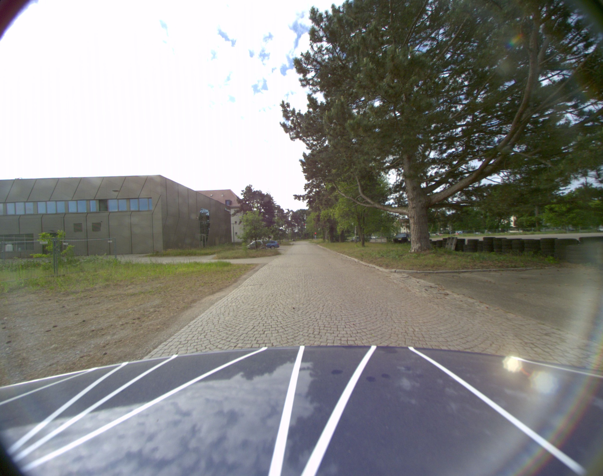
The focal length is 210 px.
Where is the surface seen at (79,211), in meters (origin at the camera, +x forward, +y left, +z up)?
(28.07, 29.53, 3.84)

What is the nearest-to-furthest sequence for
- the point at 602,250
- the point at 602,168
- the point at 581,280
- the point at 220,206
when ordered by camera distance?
the point at 602,168
the point at 581,280
the point at 602,250
the point at 220,206

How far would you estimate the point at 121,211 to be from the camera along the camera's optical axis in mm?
26766

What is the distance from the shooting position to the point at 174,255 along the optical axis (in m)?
22.6

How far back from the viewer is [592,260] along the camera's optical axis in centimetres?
866

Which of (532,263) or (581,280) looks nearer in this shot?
(581,280)

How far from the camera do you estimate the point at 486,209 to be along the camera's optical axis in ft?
29.8

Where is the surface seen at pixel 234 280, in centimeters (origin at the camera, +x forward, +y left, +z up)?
(888, 285, -169)

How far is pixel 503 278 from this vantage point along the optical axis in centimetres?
745

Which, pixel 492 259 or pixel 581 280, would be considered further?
pixel 492 259

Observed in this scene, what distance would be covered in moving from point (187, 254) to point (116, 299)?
17.5 m

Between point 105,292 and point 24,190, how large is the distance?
3464 cm

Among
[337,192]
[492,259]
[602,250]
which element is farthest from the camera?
[337,192]

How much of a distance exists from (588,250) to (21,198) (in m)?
50.4

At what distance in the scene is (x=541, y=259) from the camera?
35.7 feet

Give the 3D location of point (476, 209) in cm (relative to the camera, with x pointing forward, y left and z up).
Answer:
(966, -793, 140)

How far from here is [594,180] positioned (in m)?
5.04

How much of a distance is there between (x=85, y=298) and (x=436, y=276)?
12049 mm

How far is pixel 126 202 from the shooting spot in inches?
1219

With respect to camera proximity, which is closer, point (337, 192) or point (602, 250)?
point (602, 250)

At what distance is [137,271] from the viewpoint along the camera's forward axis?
11699 mm

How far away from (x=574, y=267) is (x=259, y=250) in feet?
67.6

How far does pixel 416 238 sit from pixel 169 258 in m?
21.4
